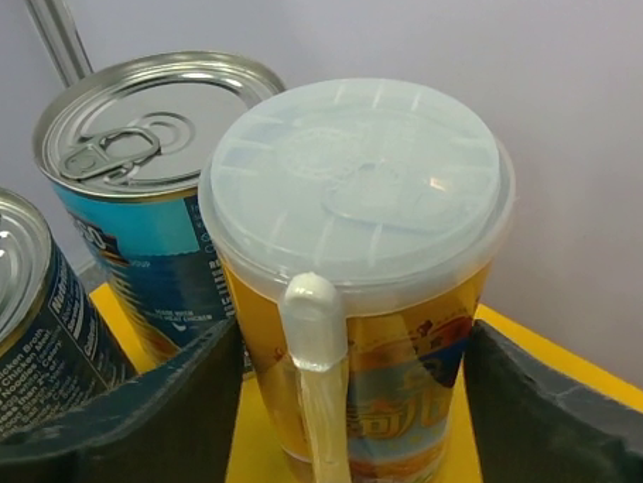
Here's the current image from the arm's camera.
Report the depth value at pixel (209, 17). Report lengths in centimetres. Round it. Approx. 48 centimetres.
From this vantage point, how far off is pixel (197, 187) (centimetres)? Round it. Approx. 17 centimetres.
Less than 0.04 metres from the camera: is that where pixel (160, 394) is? Nope.
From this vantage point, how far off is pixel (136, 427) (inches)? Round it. Approx. 3 inches.
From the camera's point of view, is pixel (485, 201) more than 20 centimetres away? Nope.
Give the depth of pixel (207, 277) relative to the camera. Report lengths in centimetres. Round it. Approx. 19 centimetres.
